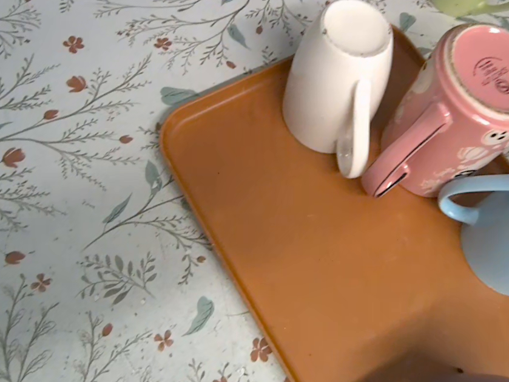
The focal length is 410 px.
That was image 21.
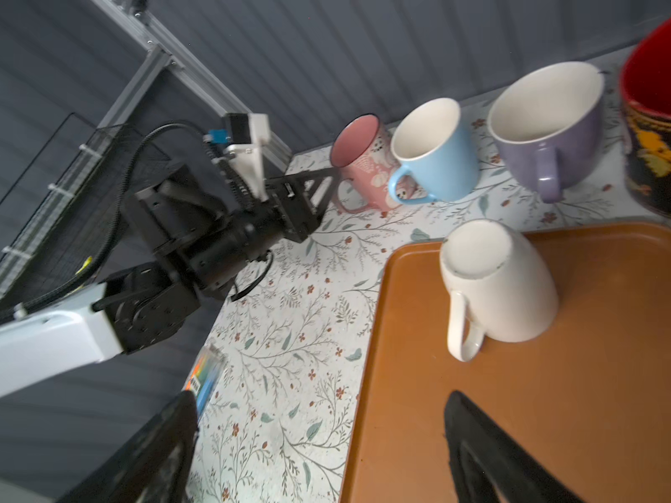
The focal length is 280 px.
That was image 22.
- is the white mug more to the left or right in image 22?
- Right.
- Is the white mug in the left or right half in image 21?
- Right.
